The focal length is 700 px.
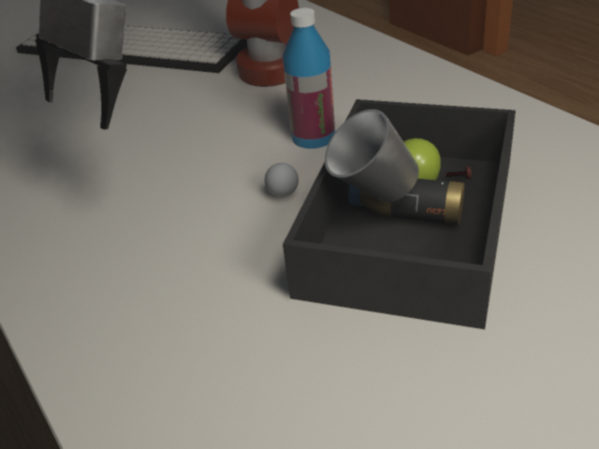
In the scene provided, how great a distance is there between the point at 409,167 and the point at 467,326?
0.18m

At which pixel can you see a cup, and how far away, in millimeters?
[361,146], 784 millimeters

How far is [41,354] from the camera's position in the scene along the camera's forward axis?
2.308ft

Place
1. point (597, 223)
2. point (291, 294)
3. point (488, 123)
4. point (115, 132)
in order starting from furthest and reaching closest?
point (115, 132)
point (488, 123)
point (597, 223)
point (291, 294)

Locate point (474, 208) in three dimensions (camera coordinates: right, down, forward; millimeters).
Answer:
(206, -19, 822)

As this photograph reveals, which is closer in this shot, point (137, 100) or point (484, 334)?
point (484, 334)

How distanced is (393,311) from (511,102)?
464mm

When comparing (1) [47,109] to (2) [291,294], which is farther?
(1) [47,109]

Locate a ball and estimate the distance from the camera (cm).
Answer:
[281,180], 85.1 cm

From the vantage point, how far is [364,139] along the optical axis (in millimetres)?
781

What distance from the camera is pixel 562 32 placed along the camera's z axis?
8.741ft

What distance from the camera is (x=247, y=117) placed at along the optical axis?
105.1cm

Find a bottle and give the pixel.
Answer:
(308, 83)

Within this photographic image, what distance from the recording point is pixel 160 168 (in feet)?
3.15

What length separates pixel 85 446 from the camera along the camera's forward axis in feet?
2.01

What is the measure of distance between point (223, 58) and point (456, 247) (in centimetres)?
60.4

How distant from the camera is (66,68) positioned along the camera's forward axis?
1.25 m

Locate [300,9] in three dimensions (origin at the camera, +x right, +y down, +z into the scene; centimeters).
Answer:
(0.2, -27.2, 88.5)

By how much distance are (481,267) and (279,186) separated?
0.30 m

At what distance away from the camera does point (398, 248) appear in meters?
0.78
